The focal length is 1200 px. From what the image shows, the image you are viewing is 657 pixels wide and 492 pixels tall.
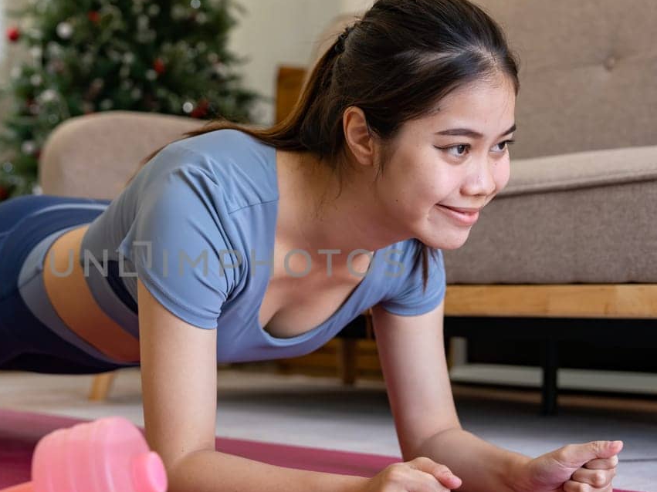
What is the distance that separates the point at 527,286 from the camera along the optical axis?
208 cm

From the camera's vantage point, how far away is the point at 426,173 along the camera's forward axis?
1.17 m

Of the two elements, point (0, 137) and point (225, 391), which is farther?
point (0, 137)

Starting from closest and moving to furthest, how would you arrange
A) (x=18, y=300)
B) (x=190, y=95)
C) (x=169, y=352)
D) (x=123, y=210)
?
(x=169, y=352)
(x=123, y=210)
(x=18, y=300)
(x=190, y=95)

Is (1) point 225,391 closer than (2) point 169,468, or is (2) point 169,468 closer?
(2) point 169,468

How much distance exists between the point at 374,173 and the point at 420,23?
0.51 ft

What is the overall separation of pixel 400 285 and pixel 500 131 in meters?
0.29

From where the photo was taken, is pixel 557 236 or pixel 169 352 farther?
pixel 557 236

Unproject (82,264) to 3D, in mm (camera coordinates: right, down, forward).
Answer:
(-307, 23, 1485)

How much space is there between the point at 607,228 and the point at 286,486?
975mm

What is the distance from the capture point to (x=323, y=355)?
13.3 feet

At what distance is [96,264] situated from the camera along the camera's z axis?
1.45 metres

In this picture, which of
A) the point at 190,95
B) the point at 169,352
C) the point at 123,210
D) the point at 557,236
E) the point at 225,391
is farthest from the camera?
the point at 190,95

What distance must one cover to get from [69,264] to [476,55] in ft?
2.07

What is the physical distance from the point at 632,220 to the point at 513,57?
72 centimetres

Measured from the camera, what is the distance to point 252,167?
4.23 feet

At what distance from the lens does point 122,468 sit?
0.85 metres

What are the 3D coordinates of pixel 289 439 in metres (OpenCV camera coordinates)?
(-0.07, 0.34, 2.09)

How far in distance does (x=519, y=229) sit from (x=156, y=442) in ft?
3.47

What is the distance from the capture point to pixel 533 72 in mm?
2809

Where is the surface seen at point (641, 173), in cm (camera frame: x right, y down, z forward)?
(48, -11, 190)

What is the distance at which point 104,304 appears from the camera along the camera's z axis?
1.48 m

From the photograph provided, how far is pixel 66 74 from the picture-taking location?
4027mm
